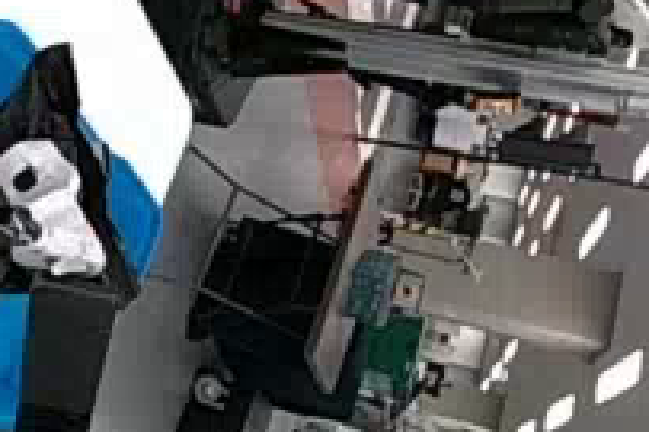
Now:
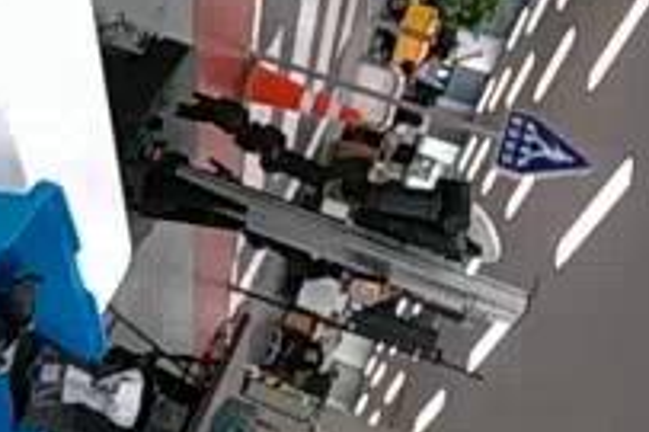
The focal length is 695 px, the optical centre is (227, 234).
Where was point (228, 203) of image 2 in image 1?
[321, 42]
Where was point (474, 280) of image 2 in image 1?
[627, 73]
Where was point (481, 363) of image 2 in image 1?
[648, 171]
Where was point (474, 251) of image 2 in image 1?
[623, 39]
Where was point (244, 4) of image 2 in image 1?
out of view
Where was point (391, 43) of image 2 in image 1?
out of view
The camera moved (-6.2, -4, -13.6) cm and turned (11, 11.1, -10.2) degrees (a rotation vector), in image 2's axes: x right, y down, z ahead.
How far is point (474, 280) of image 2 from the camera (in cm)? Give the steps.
Match in image 1: (627, 73)
Lens distortion: small
With the camera's turn undone = (627, 73) rotated by (-11, -11.1, 10.2) degrees = (468, 271)
Disparity in y = 271 - 280 = -9 px, too small to triangulate
Depth: about 205.7 cm
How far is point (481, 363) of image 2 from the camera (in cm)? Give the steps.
Match in image 1: (648, 171)
Lens distortion: small
With the camera's turn undone = (648, 171) rotated by (-11, -11.1, 10.2) degrees = (478, 363)
Disparity in x = 478 - 481 = -3 px, too small to triangulate
Depth: about 717.4 cm
